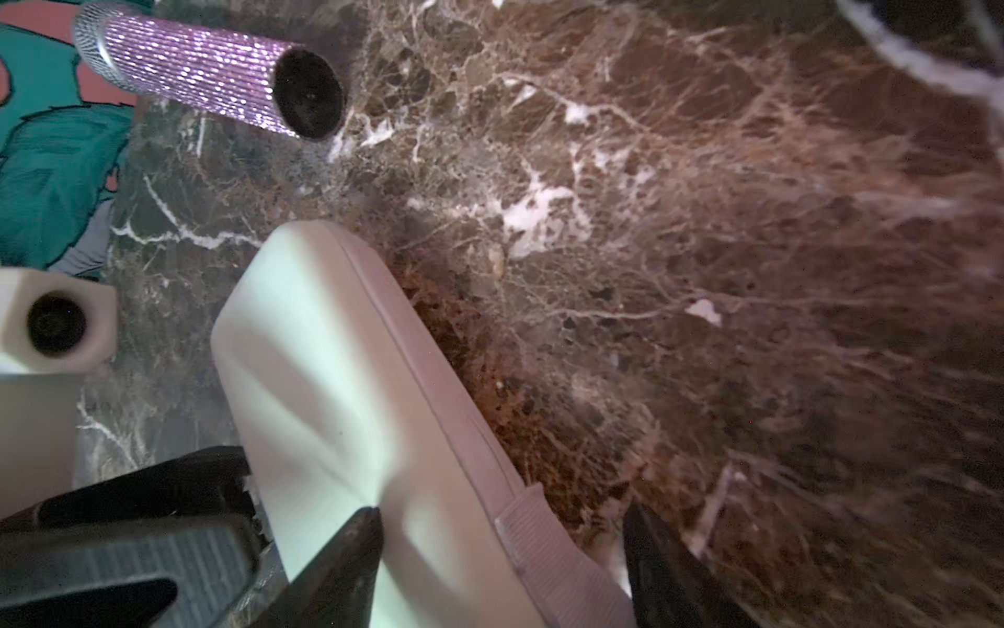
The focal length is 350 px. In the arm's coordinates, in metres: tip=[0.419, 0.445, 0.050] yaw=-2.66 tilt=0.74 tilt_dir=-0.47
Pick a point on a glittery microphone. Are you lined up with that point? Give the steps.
Glittery microphone: pixel (207, 76)
Going straight down, the gripper lands at: (515, 527)
Error right in the picture ~ -0.164 m
Error up in the picture ~ 0.174 m
Picture right, in the arm's axes = (cos(yaw), sin(yaw)) = (cos(-2.66), sin(-2.66)) = (-0.886, -0.463)
Picture up, in the arm's axes = (-sin(yaw), cos(yaw)) = (0.463, -0.886)
Move = error right * picture right + error up * picture up = -0.164 * (-0.886, -0.463) + 0.174 * (0.463, -0.886) = (0.226, -0.078) m
Target = tip + move = (0.419, 0.445) + (0.226, -0.078) = (0.645, 0.367) m
Length of the move = sqrt(0.226**2 + (-0.078)**2) = 0.239 m
Lined up (within 0.02 m)? 0.239 >= 0.02, so no
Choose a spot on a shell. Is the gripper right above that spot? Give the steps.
Shell: pixel (327, 380)
Going straight down, the gripper lands at: (515, 527)
Error right in the picture ~ -0.055 m
Error up in the picture ~ 0.035 m
Picture right, in the arm's axes = (cos(yaw), sin(yaw)) = (cos(-2.66), sin(-2.66)) = (-0.886, -0.463)
Picture up, in the arm's axes = (-sin(yaw), cos(yaw)) = (0.463, -0.886)
Move = error right * picture right + error up * picture up = -0.055 * (-0.886, -0.463) + 0.035 * (0.463, -0.886) = (0.065, -0.006) m
Target = tip + move = (0.419, 0.445) + (0.065, -0.006) = (0.484, 0.439) m
Length of the move = sqrt(0.065**2 + (-0.006)**2) = 0.065 m
Lined up (within 0.02 m)? 0.065 >= 0.02, so no
